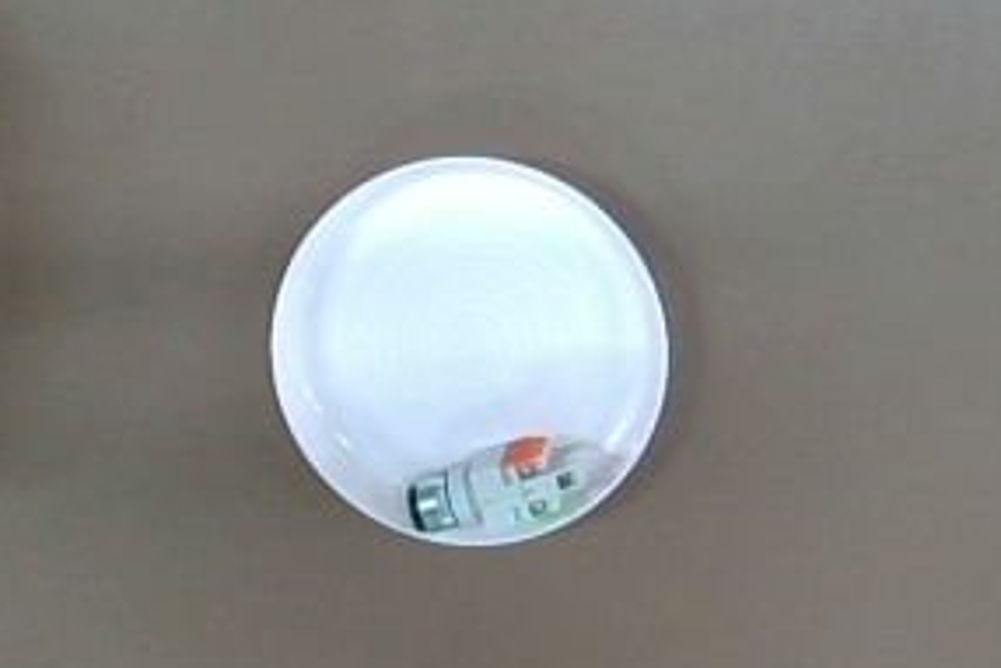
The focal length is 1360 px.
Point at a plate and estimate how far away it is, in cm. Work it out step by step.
Position in the image: (470, 340)
Endpoints: (271, 351), (666, 351)
Size in pixels = 666 - 271 = 395 px
True size ≈ 18.3 cm
Distance = focal length * true size / size in pixels = 1360 * 18.3 / 395 = 63.0 cm
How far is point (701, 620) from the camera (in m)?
0.660
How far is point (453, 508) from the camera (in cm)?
62.5
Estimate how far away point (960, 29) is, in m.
0.613
